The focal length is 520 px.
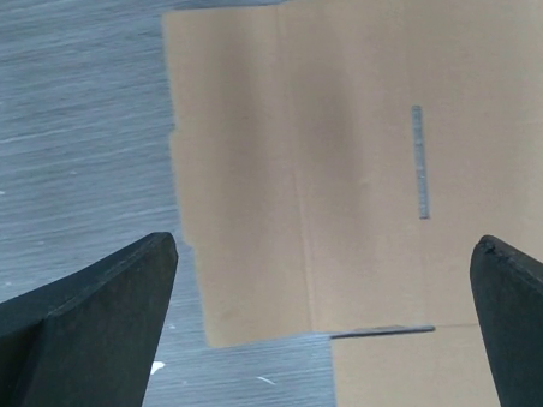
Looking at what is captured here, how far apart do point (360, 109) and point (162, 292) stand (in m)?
0.16

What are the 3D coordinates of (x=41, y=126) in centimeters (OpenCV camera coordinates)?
(-12.5, -4.2, 29.7)

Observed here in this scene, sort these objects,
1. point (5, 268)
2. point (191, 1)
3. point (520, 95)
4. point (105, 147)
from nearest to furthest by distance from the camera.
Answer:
point (520, 95) < point (191, 1) < point (105, 147) < point (5, 268)

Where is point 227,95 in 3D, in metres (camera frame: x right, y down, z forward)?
(-0.022, -0.057, 0.276)

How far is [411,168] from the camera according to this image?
0.876 feet

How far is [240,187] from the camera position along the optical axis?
0.28 m

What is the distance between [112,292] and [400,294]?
199 mm

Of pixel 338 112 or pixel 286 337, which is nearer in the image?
pixel 338 112

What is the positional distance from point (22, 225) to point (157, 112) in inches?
4.06

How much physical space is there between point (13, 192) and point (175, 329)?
0.12 metres

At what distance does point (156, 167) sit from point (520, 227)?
0.20 meters

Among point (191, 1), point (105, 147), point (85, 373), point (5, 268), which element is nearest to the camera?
point (85, 373)

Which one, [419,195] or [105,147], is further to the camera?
[105,147]

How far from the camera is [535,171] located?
0.26 metres

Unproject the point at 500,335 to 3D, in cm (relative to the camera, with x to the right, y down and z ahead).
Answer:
(5.5, 3.2, 12.0)

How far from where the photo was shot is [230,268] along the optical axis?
0.29 meters

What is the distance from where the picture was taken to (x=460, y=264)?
0.27 meters

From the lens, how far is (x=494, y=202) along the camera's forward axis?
0.26 metres

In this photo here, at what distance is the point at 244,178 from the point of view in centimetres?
28.3

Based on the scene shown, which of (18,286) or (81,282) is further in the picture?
(18,286)

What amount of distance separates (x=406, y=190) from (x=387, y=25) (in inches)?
3.37

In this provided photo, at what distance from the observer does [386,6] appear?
0.26 meters

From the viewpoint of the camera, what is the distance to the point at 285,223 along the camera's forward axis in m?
0.28
